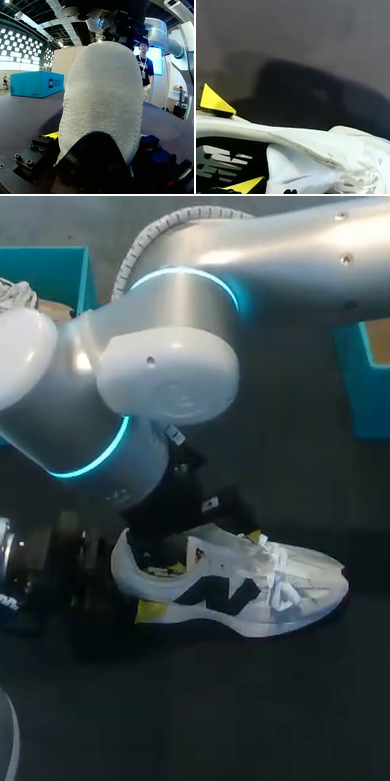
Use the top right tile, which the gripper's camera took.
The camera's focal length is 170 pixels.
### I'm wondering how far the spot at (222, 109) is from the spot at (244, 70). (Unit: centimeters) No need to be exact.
Around 6cm.

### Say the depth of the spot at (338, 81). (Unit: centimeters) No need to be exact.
Around 23cm.

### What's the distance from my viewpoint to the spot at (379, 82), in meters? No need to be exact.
Around 0.25m.

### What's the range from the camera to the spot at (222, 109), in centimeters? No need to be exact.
Around 15cm.

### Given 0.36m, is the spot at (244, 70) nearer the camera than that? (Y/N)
Y.

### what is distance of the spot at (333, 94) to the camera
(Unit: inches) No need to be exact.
Around 9in.

